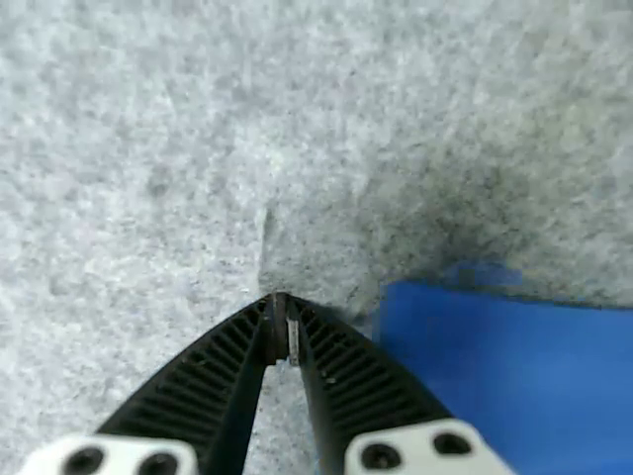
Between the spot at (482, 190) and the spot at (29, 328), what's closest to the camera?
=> spot at (482, 190)
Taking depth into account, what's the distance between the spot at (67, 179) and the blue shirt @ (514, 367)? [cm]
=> 12.3
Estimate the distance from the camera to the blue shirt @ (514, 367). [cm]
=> 12.2
